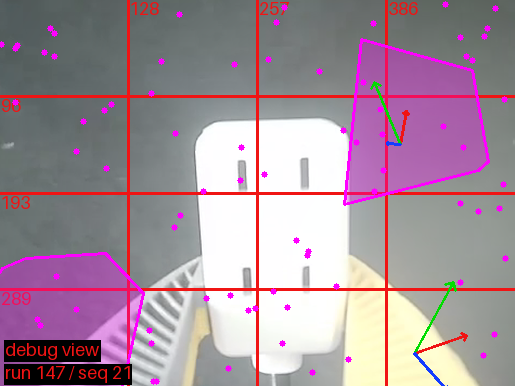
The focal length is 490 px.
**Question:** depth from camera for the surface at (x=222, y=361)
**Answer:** Approx. 15.7 cm

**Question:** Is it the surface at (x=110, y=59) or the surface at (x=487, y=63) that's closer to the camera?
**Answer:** The surface at (x=487, y=63)

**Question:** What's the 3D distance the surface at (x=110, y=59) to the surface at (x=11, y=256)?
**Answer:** Approx. 7.8 cm

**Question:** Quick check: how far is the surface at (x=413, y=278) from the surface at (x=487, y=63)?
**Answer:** Approx. 6.5 cm

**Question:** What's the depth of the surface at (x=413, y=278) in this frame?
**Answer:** Approx. 14.5 cm

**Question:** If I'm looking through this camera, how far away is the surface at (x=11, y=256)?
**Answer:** Approx. 17.4 cm

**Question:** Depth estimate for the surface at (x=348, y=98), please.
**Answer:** Approx. 15.0 cm

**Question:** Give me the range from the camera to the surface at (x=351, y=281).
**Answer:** Approx. 11.5 cm

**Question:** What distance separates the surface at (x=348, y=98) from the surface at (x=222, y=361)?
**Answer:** Approx. 9.2 cm

